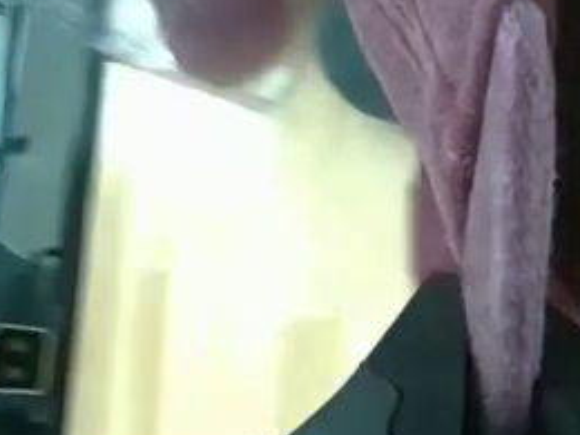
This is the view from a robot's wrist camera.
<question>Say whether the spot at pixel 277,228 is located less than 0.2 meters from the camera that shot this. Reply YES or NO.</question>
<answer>NO</answer>
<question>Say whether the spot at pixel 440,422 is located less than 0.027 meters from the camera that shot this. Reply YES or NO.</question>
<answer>NO</answer>
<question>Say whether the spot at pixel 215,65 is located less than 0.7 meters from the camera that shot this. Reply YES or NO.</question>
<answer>YES</answer>
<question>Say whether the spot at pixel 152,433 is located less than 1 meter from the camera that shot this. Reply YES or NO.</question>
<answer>YES</answer>
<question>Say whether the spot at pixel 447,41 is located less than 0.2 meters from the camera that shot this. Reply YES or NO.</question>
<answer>YES</answer>
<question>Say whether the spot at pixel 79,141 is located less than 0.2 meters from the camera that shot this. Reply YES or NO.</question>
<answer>NO</answer>
